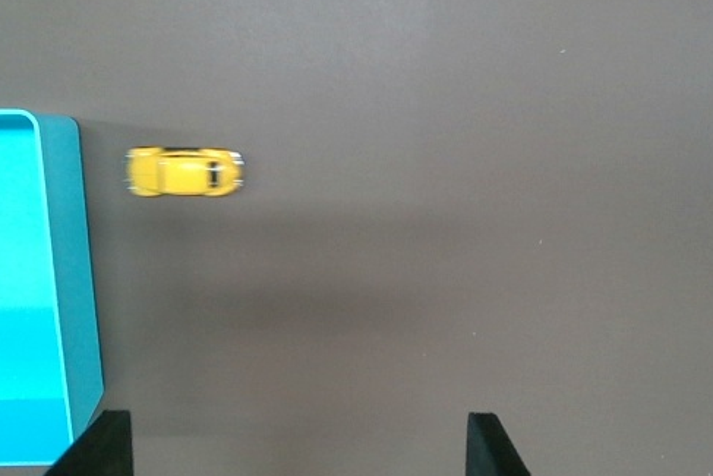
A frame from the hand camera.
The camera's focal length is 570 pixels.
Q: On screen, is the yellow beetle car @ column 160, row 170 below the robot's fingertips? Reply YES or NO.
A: NO
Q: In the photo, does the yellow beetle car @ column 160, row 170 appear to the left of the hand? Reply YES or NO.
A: YES
